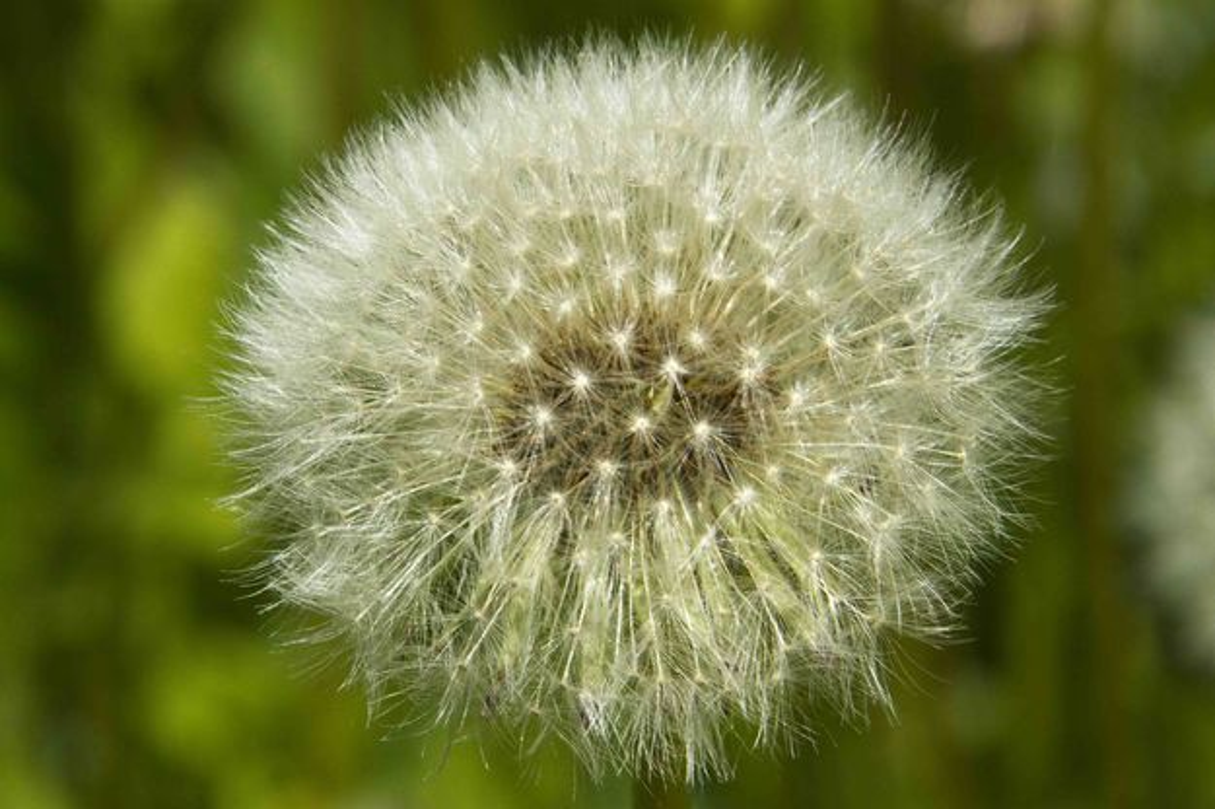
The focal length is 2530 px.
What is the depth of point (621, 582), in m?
0.138
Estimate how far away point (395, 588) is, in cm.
14.1
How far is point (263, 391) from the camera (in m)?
0.147
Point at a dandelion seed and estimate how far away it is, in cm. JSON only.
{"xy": [630, 403], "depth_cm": 14.3}
